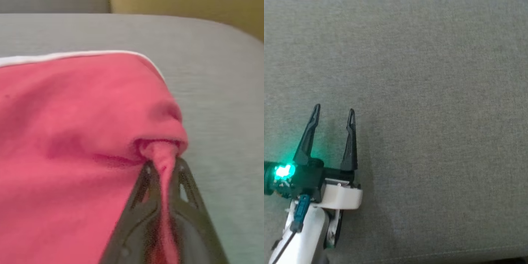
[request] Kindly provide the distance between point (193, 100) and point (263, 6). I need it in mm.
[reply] 272 mm
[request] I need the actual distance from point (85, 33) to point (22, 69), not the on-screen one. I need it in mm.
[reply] 97 mm
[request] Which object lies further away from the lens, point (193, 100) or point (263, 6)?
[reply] Point (263, 6)
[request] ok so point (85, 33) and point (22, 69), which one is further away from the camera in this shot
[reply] Point (85, 33)
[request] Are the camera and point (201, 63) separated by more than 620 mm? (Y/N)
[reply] N
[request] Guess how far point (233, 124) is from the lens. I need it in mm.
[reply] 215 mm
